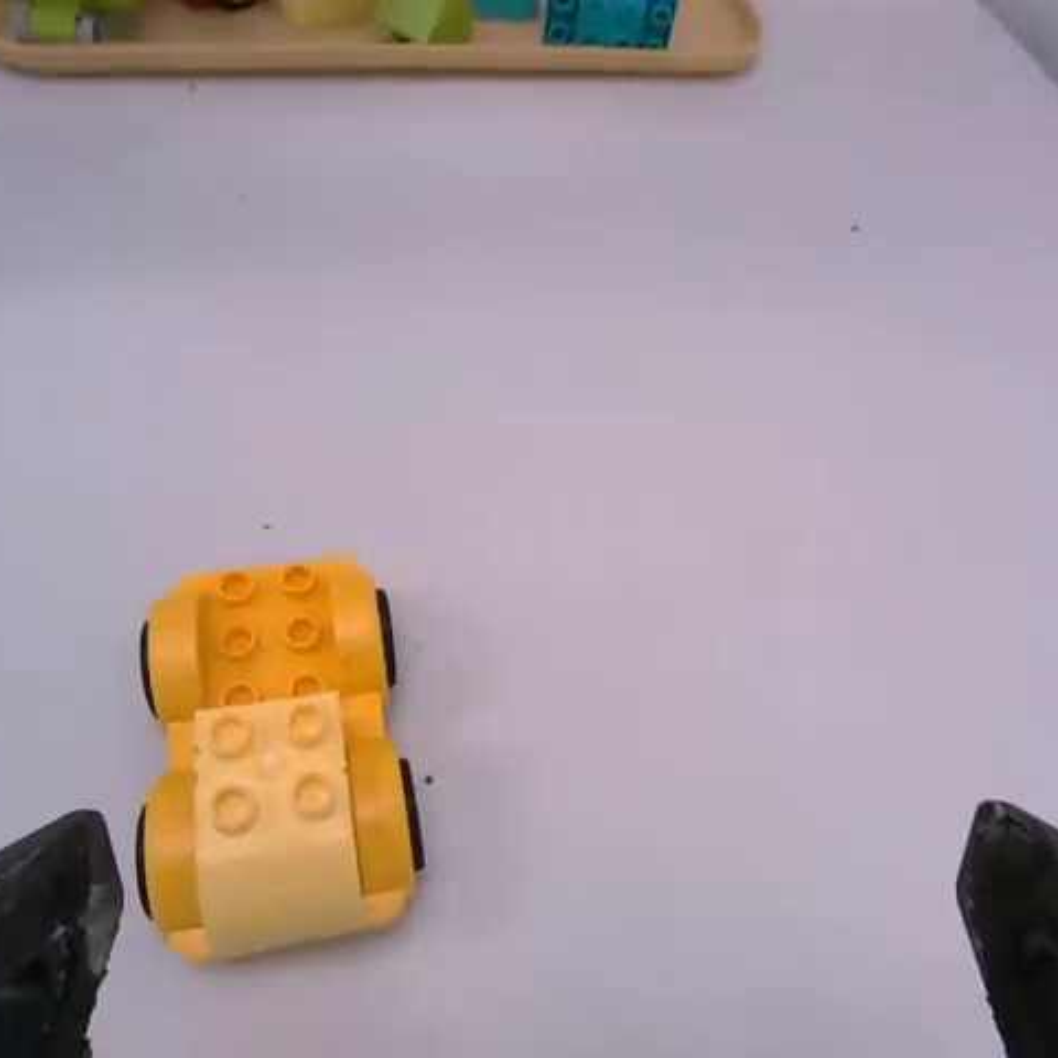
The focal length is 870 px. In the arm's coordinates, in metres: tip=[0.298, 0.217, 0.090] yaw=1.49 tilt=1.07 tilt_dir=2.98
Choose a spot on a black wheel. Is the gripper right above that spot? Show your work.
Black wheel: pixel (384, 607)
Going straight down, the gripper lands at: (473, 1007)
Offset right in the image ≈ -0.027 m
Offset up in the image ≈ 0.090 m
Image right, in the arm's axes = (cos(yaw), sin(yaw)) = (cos(1.49), sin(1.49)) = (0.081, 0.997)
Image up, in the arm's axes = (-sin(yaw), cos(yaw)) = (-0.997, 0.081)
Move = offset right · image right + offset up · image up = -0.027 · (0.081, 0.997) + 0.090 · (-0.997, 0.081) = (-0.092, -0.020) m
Goal = tip + move = (0.298, 0.217) + (-0.092, -0.020) = (0.206, 0.197) m
Length of the move = √((-0.092)² + (-0.020)²) = 0.094 m
Lined up (within 0.02 m)? 0.094 ≥ 0.02, so no
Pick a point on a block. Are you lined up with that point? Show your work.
Block: pixel (437, 31)
Going straight down, the gripper lands at: (473, 1007)
Offset right in the image ≈ -0.032 m
Offset up in the image ≈ 0.398 m
Image right, in the arm's axes = (cos(yaw), sin(yaw)) = (cos(1.49), sin(1.49)) = (0.081, 0.997)
Image up, in the arm's axes = (-sin(yaw), cos(yaw)) = (-0.997, 0.081)
Move = offset right · image right + offset up · image up = -0.032 · (0.081, 0.997) + 0.398 · (-0.997, 0.081) = (-0.399, 0.000) m
Goal = tip + move = (0.298, 0.217) + (-0.399, 0.000) = (-0.101, 0.217) m
Length of the move = √((-0.399)² + 0.000²) = 0.399 m
Lined up (within 0.02 m)? 0.399 ≥ 0.02, so no
